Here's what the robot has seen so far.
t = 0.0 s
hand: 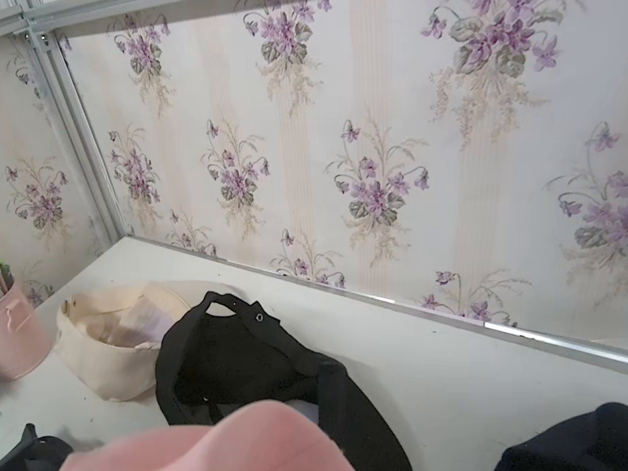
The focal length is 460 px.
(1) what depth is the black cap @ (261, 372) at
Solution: Close to 19.0 inches.
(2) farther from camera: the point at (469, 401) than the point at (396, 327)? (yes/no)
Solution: No.
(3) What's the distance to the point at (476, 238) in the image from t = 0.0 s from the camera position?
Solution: About 22.4 inches from the camera.
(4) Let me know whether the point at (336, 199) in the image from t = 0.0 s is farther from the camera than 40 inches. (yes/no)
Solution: No.
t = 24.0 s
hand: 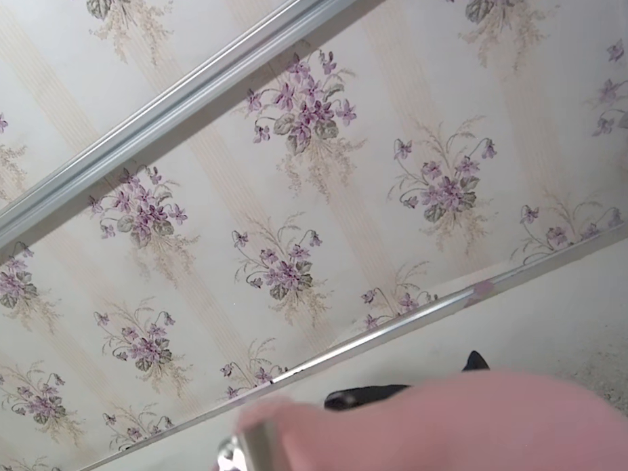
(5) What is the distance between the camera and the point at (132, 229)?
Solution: It's 22.0 inches away.
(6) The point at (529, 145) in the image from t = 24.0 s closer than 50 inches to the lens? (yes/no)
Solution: Yes.
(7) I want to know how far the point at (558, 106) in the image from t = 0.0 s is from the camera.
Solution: It's 18.8 inches away.
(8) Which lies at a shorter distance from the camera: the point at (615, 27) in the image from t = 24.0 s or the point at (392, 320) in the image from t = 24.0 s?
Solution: The point at (615, 27) in the image from t = 24.0 s is the nearer one.
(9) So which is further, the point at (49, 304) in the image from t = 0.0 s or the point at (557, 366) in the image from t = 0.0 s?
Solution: It's the point at (49, 304) in the image from t = 0.0 s.
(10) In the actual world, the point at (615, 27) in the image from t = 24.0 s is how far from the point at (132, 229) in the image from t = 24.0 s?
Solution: The distance is about 21.9 inches.
